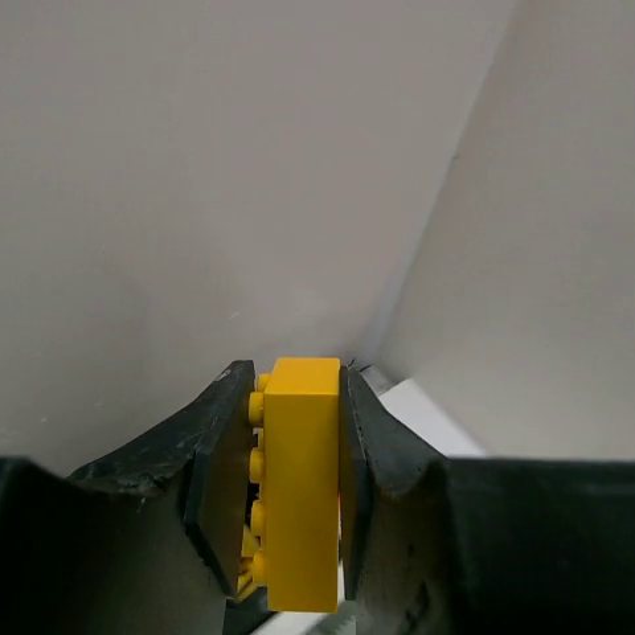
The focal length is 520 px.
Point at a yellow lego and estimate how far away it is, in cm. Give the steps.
Position in the image: (294, 466)
Endpoints: (292, 610), (294, 359)
Apparent span = √((294 - 292)² + (610 - 359)²) = 251 px
Actual span ≈ 6.2 cm
Depth = focal length × actual span / apparent span = 520 × 6.2 / 251 = 12.8 cm
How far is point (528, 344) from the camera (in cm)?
51.0
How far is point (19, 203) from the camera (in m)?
0.232
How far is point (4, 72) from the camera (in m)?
0.194
